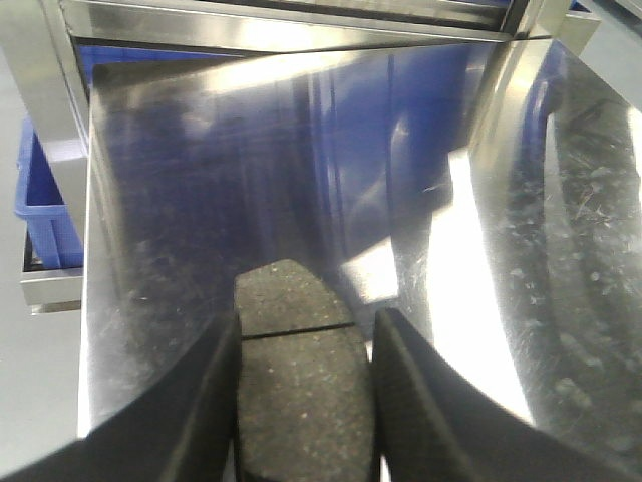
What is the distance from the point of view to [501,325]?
36.0 cm

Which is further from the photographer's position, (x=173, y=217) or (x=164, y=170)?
(x=164, y=170)

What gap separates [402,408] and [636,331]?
0.367m

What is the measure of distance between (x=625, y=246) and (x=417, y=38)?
367 millimetres

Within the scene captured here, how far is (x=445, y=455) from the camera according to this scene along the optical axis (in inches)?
2.54

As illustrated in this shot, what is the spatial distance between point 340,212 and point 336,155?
0.256 feet

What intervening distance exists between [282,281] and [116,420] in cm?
8.4

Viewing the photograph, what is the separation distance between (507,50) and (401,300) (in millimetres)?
459

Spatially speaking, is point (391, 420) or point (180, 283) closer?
point (391, 420)

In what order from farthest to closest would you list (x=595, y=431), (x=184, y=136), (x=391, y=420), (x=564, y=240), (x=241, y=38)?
(x=241, y=38) > (x=184, y=136) > (x=564, y=240) > (x=595, y=431) > (x=391, y=420)

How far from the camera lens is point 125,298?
346 millimetres

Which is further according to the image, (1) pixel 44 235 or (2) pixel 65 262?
(2) pixel 65 262

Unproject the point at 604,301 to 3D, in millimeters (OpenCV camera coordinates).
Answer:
(228, 64, 385)

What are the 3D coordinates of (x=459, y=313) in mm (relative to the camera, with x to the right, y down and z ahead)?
(110, 70, 363)

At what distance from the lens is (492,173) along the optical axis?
0.482m

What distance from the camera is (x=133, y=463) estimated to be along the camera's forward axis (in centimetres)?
6.2

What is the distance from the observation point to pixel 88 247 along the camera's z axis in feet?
1.229

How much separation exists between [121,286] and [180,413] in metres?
0.302

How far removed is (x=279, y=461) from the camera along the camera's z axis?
0.297 ft

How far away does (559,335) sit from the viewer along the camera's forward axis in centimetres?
35.9

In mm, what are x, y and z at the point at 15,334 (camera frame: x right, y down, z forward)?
(-677, 267, 1140)

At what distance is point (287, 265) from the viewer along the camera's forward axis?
16.5cm

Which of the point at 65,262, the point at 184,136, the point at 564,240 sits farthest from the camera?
the point at 65,262
